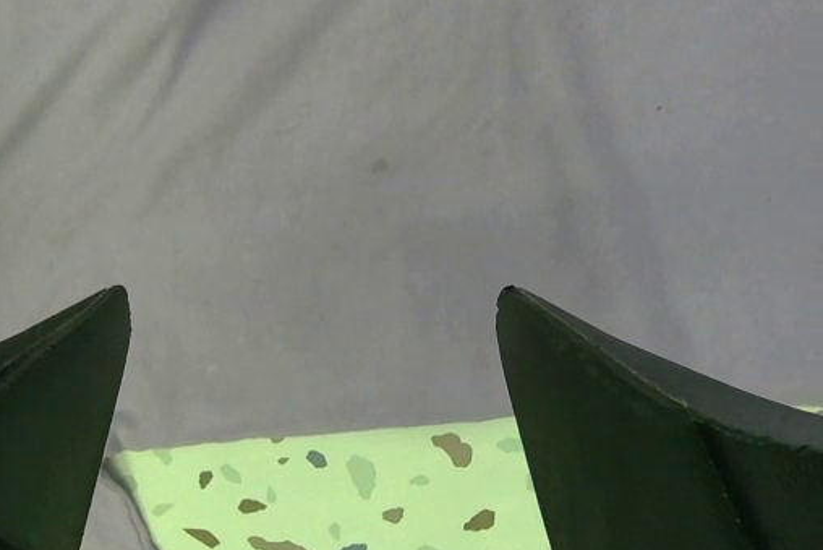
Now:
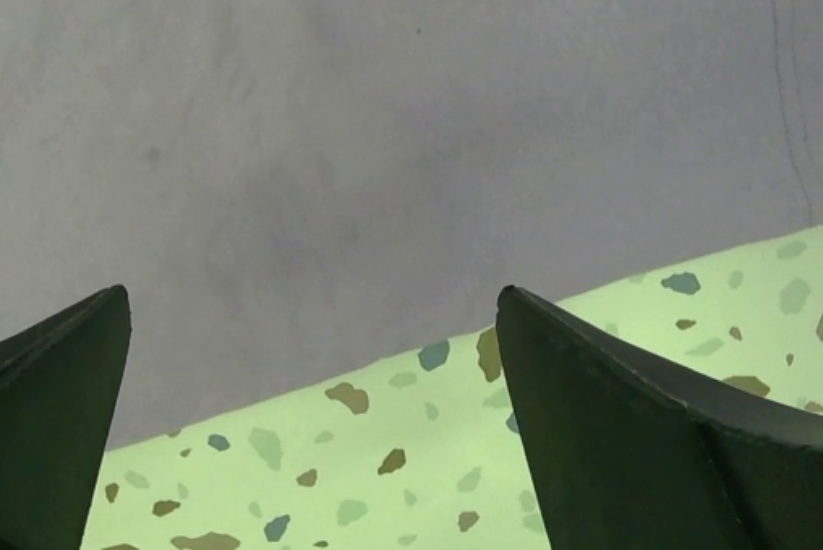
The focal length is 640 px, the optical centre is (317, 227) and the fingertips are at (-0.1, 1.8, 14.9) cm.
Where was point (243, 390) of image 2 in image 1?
[353, 416]
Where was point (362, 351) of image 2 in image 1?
[477, 407]
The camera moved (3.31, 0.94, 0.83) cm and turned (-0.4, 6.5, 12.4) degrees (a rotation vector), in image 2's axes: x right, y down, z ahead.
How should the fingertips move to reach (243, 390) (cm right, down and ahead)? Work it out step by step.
In image 1: (353, 416)
Lens distortion: small
Corrected for the turn = (353, 416) rotated by (0.4, -6.5, -12.4) degrees = (320, 406)
Shift in x = 320 − 243 = 77 px
Pixels from centre = 320 − 317 = 3 px
Depth = (focal length × move right − pixels from centre × move ahead) / shift = (640 × 3.31 − 3 × 0.83) / 77 = (2118.4 − 2.49) / 77 = 2115.91 / 77 = 27.5 cm
Right of the camera = (x − centre x) × depth / focal length = (243 − 317) × 27.5 / 640 = -3.2 cm
Down from the camera = (y − centre y) × depth / focal length = (390 − 227) × 27.5 / 640 = 7.0 cm
Offset = (right, down, depth) − fingertips = (-3.2, 7.0, 27.5) − (-0.1, 1.8, 14.9) = (-3.1, 5.2, 12.6) cm
Would the fingertips close on that exact spot? no
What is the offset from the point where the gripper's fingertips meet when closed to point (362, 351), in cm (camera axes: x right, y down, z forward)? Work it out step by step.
In image 1: (477, 407)
Lens distortion: small
Corrected for the turn = (477, 407) rotated by (0.4, -6.5, -12.4) degrees = (435, 368)
Shift in x = 435 − 362 = 73 px
Pixels from centre = 435 − 317 = 118 px
Depth = (focal length × move right − pixels from centre × move ahead) / shift = (640 × 3.31 − 118 × 0.83) / 73 = (2118.4 − 97.94) / 73 = 2020.46 / 73 = 27.7 cm
Right of the camera = (x − centre x) × depth / focal length = (362 − 317) × 27.7 / 640 = 1.9 cm
Down from the camera = (y − centre y) × depth / focal length = (351 − 227) × 27.7 / 640 = 5.4 cm
Offset = (right, down, depth) − fingertips = (1.9, 5.4, 27.7) − (-0.1, 1.8, 14.9) = (2.0, 3.6, 12.8) cm
Would the fingertips close on that exact spot? no
